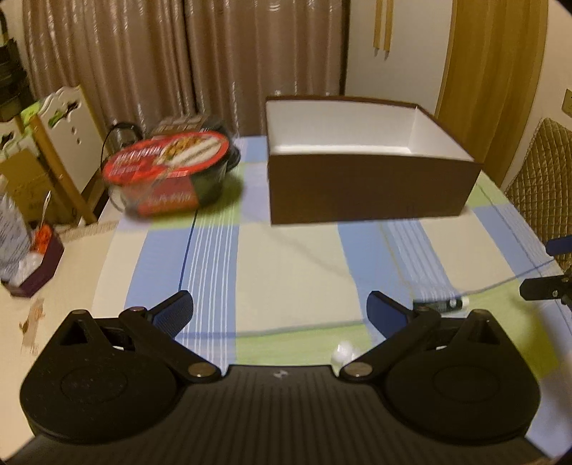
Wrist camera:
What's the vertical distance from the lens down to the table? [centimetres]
27.6 cm.
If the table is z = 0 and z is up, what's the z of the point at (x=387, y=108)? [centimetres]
10.0 cm.
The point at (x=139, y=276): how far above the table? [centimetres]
0.0 cm.
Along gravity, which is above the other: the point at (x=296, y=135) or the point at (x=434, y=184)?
The point at (x=434, y=184).
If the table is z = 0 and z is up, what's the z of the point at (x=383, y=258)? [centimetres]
0.0 cm.
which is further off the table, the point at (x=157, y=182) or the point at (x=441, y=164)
The point at (x=441, y=164).
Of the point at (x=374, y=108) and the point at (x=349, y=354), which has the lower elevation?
The point at (x=349, y=354).
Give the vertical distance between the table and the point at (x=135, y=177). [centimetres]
9.3 cm.
